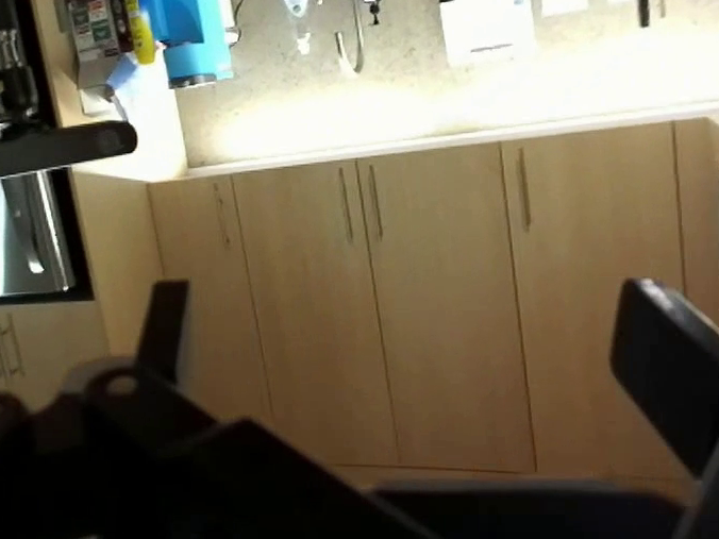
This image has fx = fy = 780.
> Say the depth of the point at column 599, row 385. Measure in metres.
around 2.283 metres
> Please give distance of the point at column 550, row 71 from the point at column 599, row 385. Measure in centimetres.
around 91.8 centimetres
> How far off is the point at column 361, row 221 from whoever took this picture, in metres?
around 2.361 metres
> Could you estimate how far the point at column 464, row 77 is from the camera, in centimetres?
around 243.6 centimetres
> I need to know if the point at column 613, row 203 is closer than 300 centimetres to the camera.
yes
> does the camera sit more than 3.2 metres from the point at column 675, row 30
no
